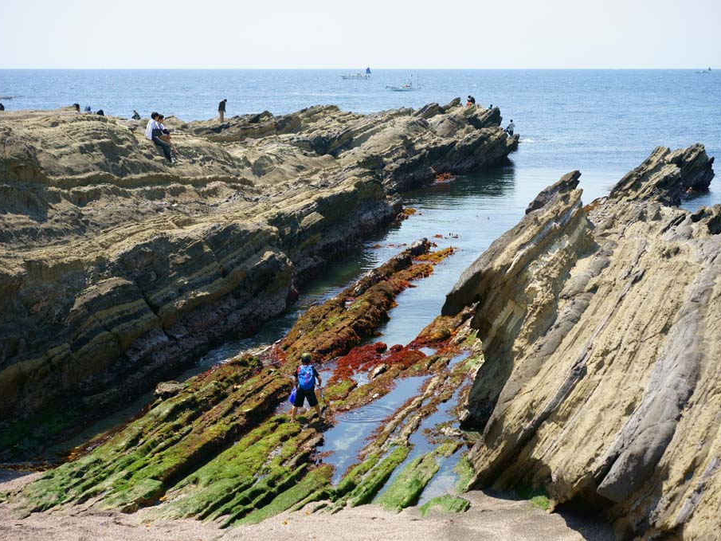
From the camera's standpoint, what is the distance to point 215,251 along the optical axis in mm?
27551

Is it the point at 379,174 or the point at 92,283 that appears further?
the point at 379,174

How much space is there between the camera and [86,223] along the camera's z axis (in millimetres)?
25590

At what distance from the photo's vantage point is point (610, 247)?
19.0 meters

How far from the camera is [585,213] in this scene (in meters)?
20.2

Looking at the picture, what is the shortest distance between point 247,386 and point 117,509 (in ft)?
20.5

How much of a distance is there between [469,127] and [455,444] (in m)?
57.5

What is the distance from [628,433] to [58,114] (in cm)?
2762

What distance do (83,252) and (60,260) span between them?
1131 millimetres

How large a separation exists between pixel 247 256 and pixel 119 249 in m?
5.39

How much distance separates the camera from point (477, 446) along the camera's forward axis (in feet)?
54.3

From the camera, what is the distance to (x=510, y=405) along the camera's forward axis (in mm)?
15852

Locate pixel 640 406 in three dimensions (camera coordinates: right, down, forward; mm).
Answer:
(4905, 2383, 12978)

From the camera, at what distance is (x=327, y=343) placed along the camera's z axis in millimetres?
25274

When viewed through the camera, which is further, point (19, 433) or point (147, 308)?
point (147, 308)

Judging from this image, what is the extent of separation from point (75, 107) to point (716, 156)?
60190 mm

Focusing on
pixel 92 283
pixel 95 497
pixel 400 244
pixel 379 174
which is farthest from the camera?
pixel 379 174

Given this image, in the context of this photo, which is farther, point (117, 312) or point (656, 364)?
point (117, 312)

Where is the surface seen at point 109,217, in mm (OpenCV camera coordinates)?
(-8918, -1898, 26708)

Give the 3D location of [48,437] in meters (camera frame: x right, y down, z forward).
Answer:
(-8.21, 4.38, 19.79)

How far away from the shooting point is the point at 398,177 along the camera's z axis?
5599cm

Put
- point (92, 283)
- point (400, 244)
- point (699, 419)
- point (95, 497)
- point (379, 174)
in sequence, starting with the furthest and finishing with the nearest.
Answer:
point (379, 174)
point (400, 244)
point (92, 283)
point (95, 497)
point (699, 419)

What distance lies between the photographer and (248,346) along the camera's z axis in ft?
87.0
